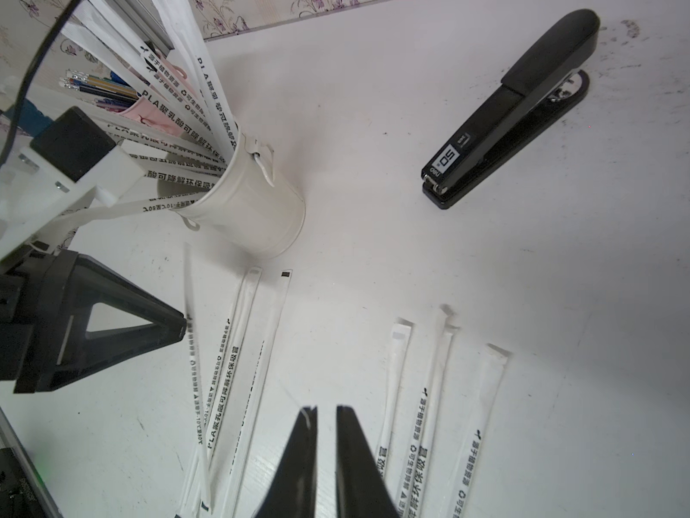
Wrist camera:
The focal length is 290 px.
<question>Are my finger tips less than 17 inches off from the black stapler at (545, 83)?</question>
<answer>Yes</answer>
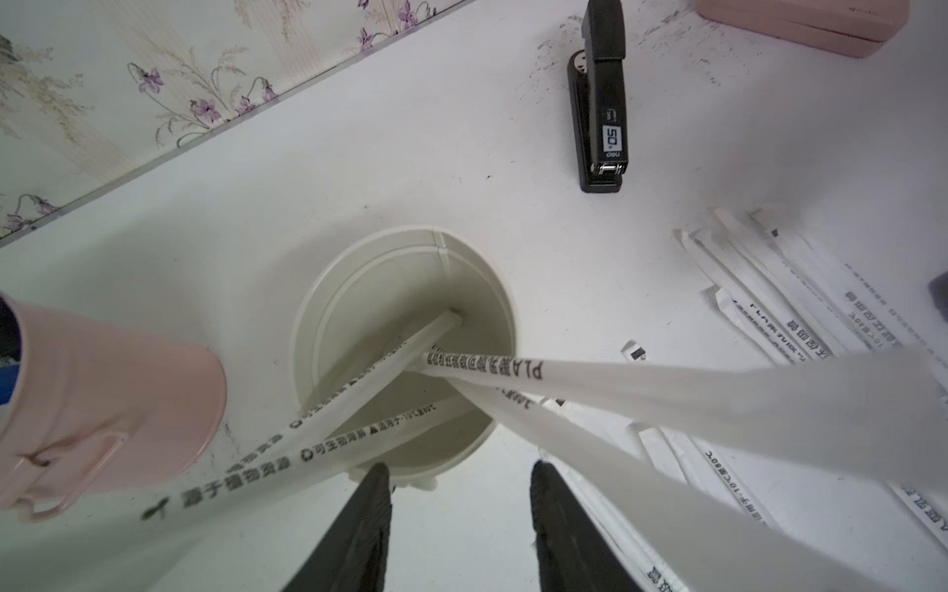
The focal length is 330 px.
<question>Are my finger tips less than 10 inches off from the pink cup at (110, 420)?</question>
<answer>Yes</answer>
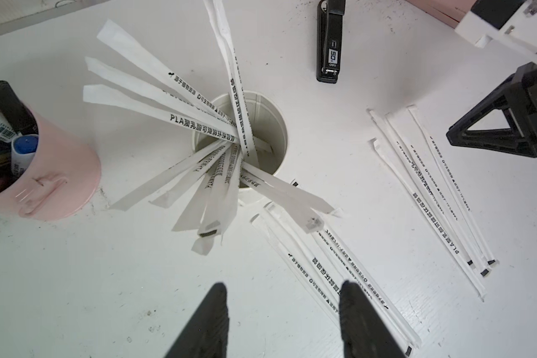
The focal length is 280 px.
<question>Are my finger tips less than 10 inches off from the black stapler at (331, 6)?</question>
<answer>No</answer>
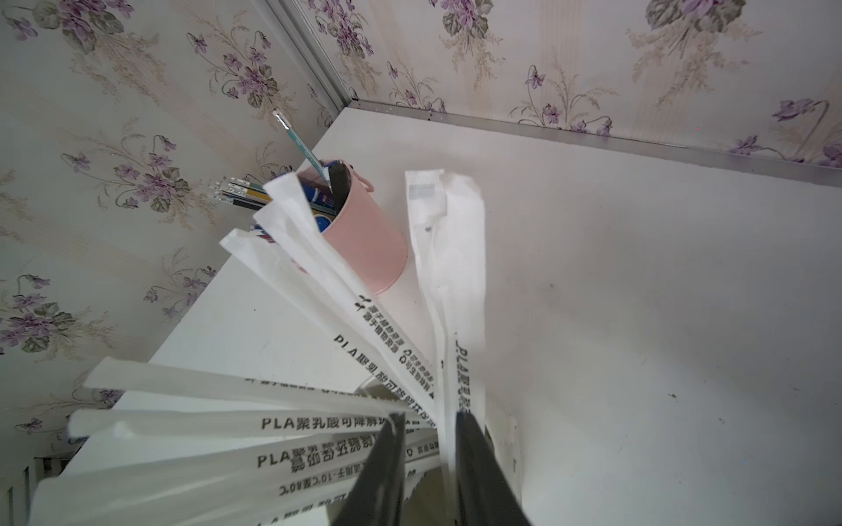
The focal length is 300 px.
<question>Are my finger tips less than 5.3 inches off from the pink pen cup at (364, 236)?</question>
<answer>No</answer>
